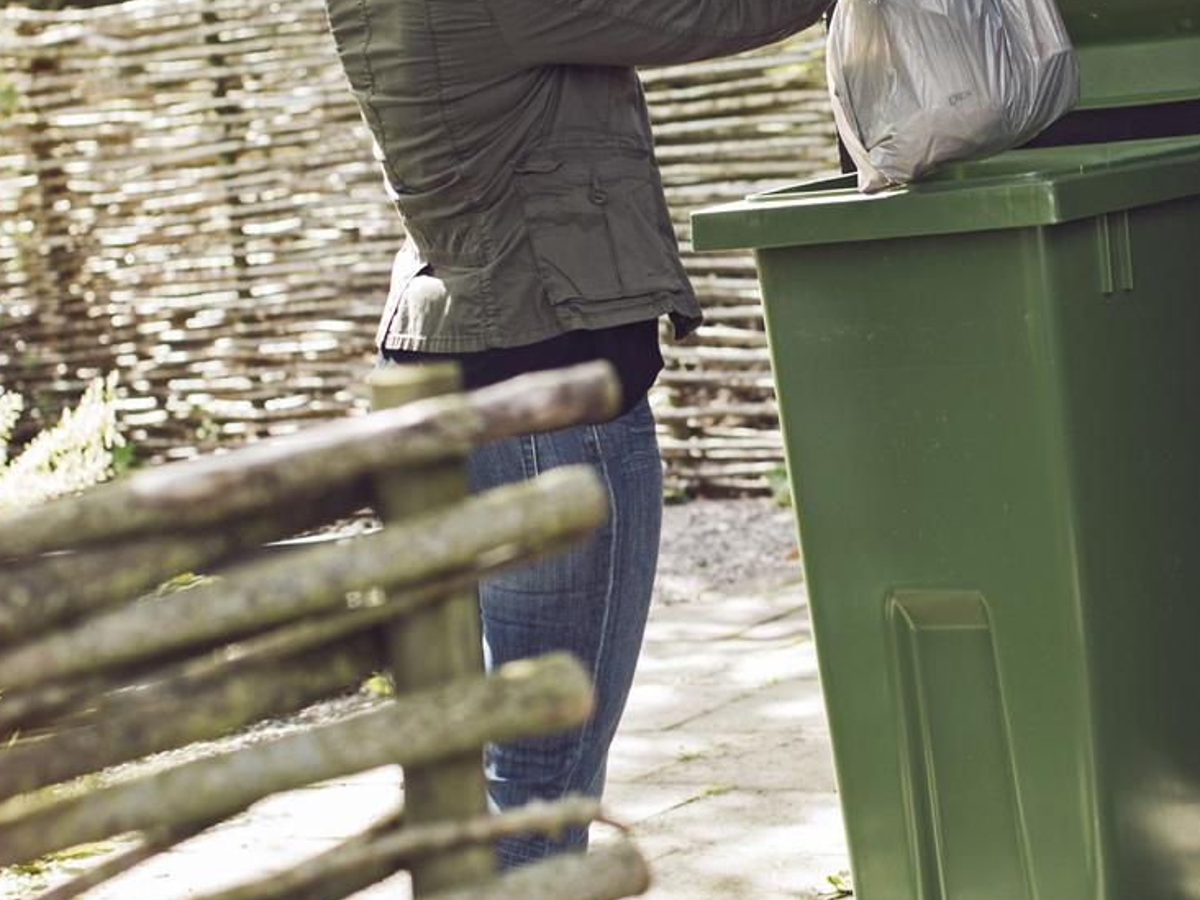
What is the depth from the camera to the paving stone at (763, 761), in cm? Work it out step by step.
Opposite edges: (673, 763), (831, 759)
Physical size parallel to the image plane ≈ 33.9 cm
Apparent size = sqrt((831 - 673)^2 + (763 - 759)^2) = 158 px
Focal length ≈ 2640 px
Distance from the camera = focal length * physical size / apparent size = 2640 * 33.9 / 158 = 566.4 cm
